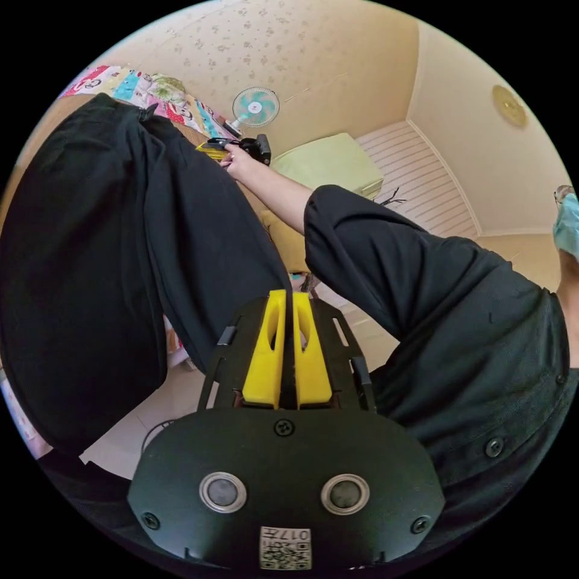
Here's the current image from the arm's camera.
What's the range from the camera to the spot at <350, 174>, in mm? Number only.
1720
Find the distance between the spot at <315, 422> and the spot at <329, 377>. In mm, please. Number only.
24
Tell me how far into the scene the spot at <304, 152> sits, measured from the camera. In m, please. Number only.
1.739
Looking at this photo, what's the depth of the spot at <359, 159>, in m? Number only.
1.656
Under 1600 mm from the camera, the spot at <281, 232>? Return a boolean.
true
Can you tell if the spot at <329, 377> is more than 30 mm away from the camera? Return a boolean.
true
